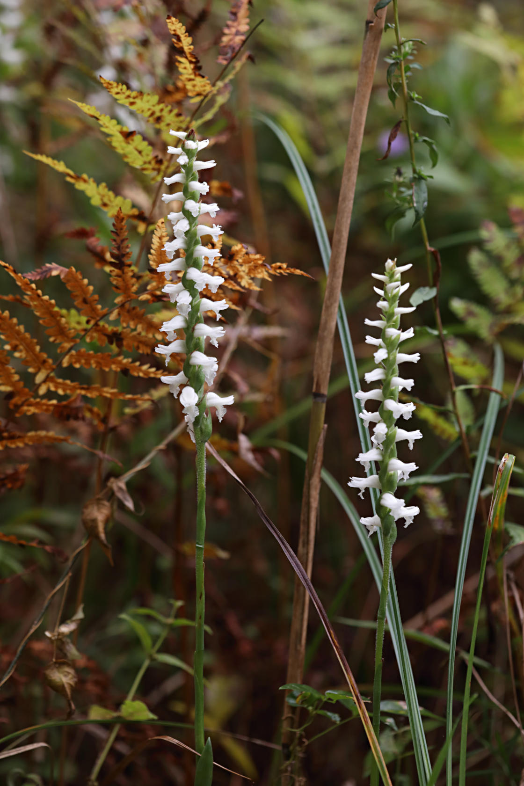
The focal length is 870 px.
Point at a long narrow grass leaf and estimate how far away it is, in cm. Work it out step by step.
Location: (468, 536)
Opposite edges: (446, 781), (497, 344)
Size in the image = √((497 − 446)² + (781 − 344)²) = 440 px
Physical size ≈ 16.5 cm
Distance from the camera = focal length × physical size ÷ size in the image = 870 × 16.5 ÷ 440 = 32.6 cm
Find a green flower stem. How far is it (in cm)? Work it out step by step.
Location: (200, 590)
Opposite edges: (198, 751), (200, 432)
Size in the image = √((200 − 198)² + (751 − 432)²) = 319 px
Physical size ≈ 9.6 cm
Distance from the camera = focal length × physical size ÷ size in the image = 870 × 9.6 ÷ 319 = 26.2 cm
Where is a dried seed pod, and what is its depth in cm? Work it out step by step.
Location: (98, 522)
Opposite edges: (92, 498), (112, 564)
Size in the image = √((112 − 92)² + (564 − 498)²) = 69 px
Physical size ≈ 2.5 cm
Distance from the camera = focal length × physical size ÷ size in the image = 870 × 2.5 ÷ 69 = 31.5 cm
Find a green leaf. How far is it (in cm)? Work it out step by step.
Location: (419, 199)
Opposite edges: (417, 223), (420, 178)
Size in the image = √((420 − 417)² + (223 − 178)²) = 45 px
Physical size ≈ 1.6 cm
Distance from the camera = focal length × physical size ÷ size in the image = 870 × 1.6 ÷ 45 = 30.9 cm
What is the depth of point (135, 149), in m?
0.325
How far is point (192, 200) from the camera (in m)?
0.258
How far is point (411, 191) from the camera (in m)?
0.318
